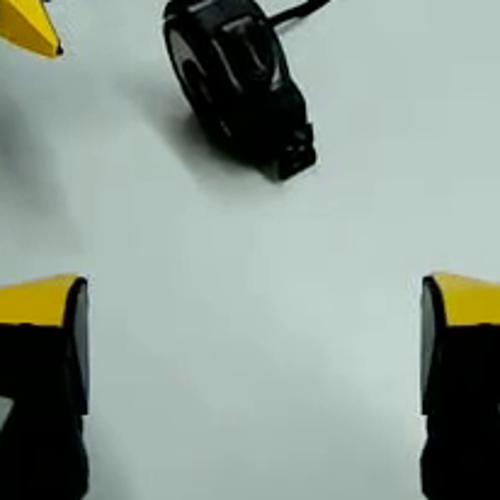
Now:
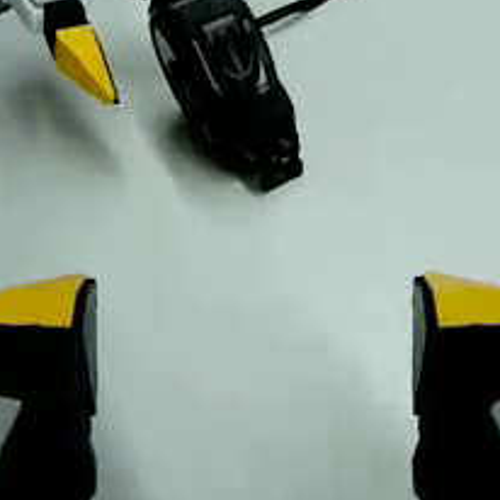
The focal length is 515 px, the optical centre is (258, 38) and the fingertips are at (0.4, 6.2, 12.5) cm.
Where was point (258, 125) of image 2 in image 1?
[271, 118]
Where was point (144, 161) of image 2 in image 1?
[160, 158]
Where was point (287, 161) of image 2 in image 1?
[302, 150]
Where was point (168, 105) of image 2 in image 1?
[179, 103]
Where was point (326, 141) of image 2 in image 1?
[332, 141]
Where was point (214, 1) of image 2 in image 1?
[228, 4]
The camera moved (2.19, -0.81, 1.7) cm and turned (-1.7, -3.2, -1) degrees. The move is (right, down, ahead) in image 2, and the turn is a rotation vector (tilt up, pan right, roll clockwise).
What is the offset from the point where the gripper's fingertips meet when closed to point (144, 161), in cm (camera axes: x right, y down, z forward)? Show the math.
Same point in image 1: (160, 158)
Lens distortion: small
Corrected for the turn = (160, 158) rotated by (1.7, 3.2, 1) degrees = (188, 140)
Parallax in x = 188 - 144 = 44 px
Pixels from centre = 188 - 258 = -70 px
Depth = (focal length × move right - pixels from centre × move ahead) / parallax = (515 × 2.19 - (-70) × 1.7) / 44 = (1127.85 - (-119)) / 44 = 1246.85 / 44 = 28.3 cm
Right of the camera ≈ -6.6 cm
Down from the camera ≈ 7.0 cm
Offset = (right, down, depth) - fingertips = (-6.6, 7.0, 28.3) - (0.4, 6.2, 12.5) = (-7.0, 0.8, 15.8) cm
Between the fingers? no
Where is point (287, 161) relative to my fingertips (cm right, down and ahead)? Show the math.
Same point in image 1: (302, 150)
Lens distortion: small
Corrected for the turn = (302, 150) rotated by (1.7, 3.2, 1) degrees = (329, 136)
Parallax in x = 329 - 287 = 42 px
Pixels from centre = 329 - 258 = 71 px
Depth = (focal length × move right - pixels from centre × move ahead) / parallax = (515 × 2.19 - 71 × 1.7) / 42 = (1127.85 - 120.7) / 42 = 1007.15 / 42 = 24.0 cm
Right of the camera = (x - centre x) × depth / focal length = (287 - 258) × 24.0 / 515 = 1.4 cm
Down from the camera = (y - centre y) × depth / focal length = (161 - 38) × 24.0 / 515 = 5.7 cm
Offset = (right, down, depth) - fingertips = (1.4, 5.7, 24.0) - (0.4, 6.2, 12.5) = (1.0, -0.5, 11.5) cm
Between the fingers? no
